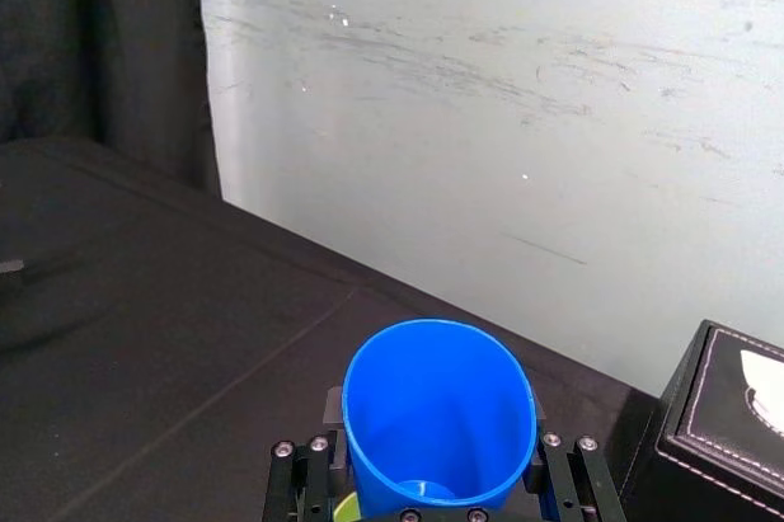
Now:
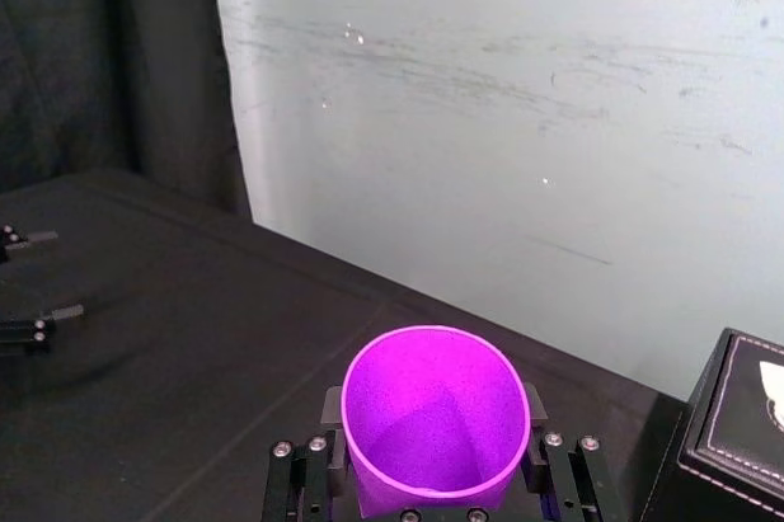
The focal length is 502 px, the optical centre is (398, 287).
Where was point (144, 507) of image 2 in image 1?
[79, 485]
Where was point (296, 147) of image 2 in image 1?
[272, 131]
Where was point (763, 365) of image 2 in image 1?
[744, 353]
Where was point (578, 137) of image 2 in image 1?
[560, 133]
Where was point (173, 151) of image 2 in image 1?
[142, 125]
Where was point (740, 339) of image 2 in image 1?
[718, 331]
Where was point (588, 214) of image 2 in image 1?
[566, 212]
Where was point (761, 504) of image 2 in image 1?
[740, 494]
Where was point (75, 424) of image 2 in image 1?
[8, 394]
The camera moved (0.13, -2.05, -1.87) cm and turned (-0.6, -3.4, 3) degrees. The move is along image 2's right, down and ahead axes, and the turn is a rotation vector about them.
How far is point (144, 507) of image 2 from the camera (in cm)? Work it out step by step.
In image 1: (79, 485)
Lens distortion: small
Corrected for the turn = (79, 485) rotated by (0.6, 3.4, -3) degrees = (131, 487)
Shift in y = 487 - 507 = -20 px
Pixels from centre = 487 - 287 = 200 px
Depth = (focal length * move down - pixels from centre * move ahead) / shift = (502 * (-2.05) - 200 * (-1.87)) / (-20) = (-1029.1 - (-374)) / (-20) = -655.1 / (-20) = 32.8 cm
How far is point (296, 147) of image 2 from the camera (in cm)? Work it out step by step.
In image 1: (272, 131)
Lens distortion: small
Corrected for the turn = (272, 131) rotated by (0.6, 3.4, -3) degrees = (295, 133)
Shift in y = 133 - 147 = -14 px
Pixels from centre = 133 - 287 = -154 px
Depth = (focal length * move down - pixels from centre * move ahead) / shift = (502 * (-2.05) - (-154) * (-1.87)) / (-14) = (-1029.1 - 287.98) / (-14) = -1317.08 / (-14) = 94.1 cm
